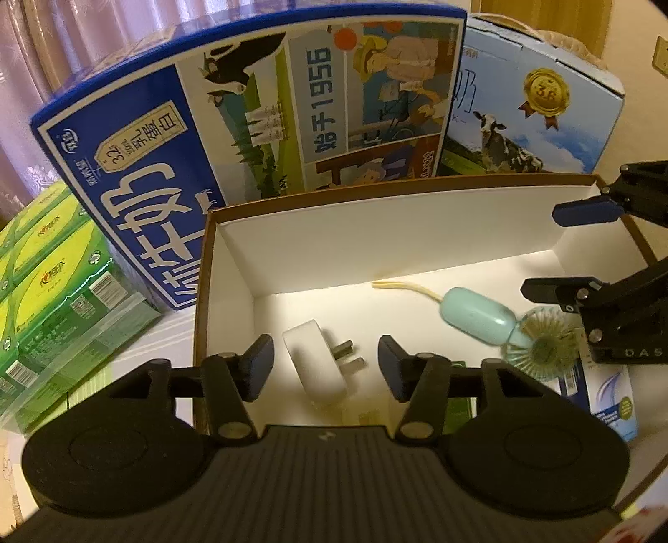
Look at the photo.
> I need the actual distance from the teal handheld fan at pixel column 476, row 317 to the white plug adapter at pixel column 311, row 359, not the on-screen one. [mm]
142 mm
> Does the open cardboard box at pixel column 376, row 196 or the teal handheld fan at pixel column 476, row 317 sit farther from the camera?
the teal handheld fan
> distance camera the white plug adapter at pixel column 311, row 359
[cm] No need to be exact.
20 cm
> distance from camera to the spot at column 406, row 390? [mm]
104 mm
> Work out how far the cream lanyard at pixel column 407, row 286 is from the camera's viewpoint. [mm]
279 mm
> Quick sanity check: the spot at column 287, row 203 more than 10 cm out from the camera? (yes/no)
yes
